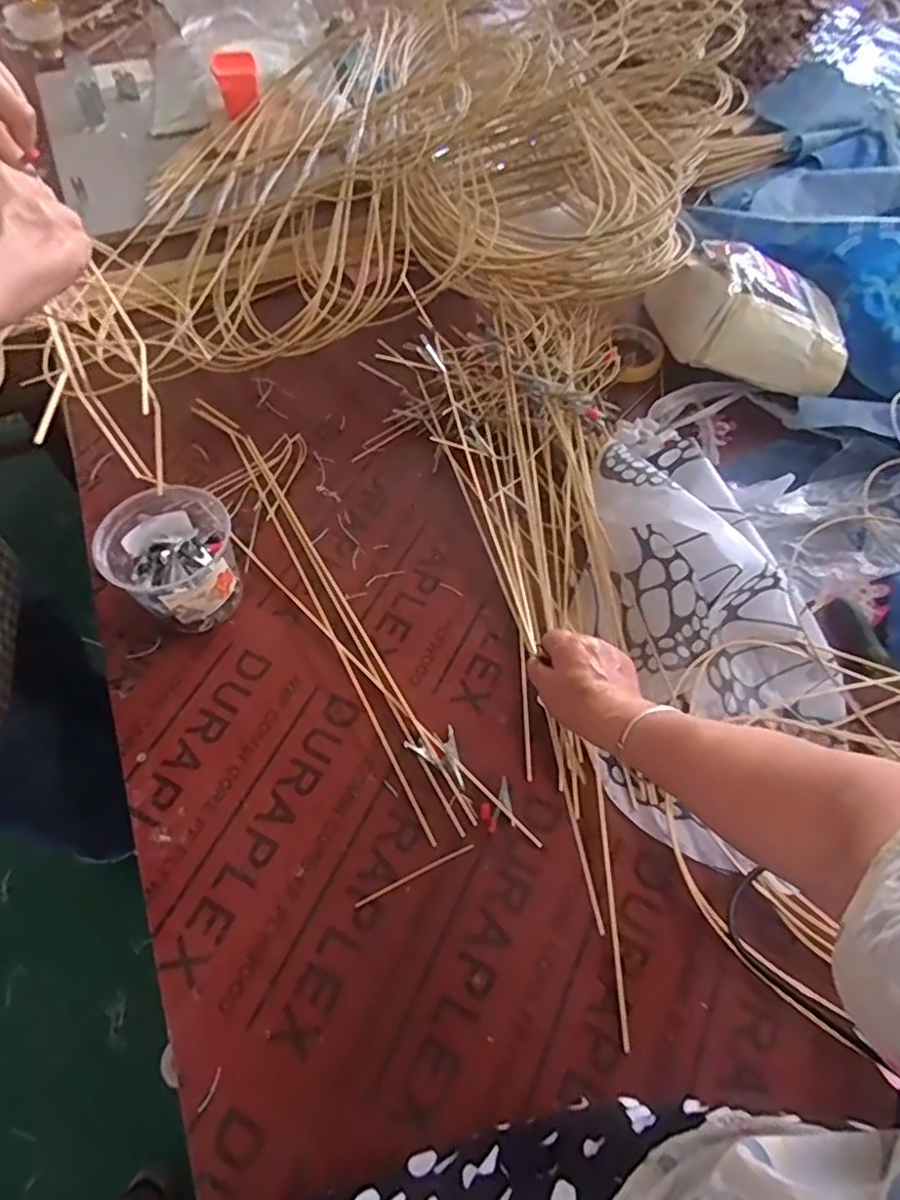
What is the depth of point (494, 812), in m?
0.568
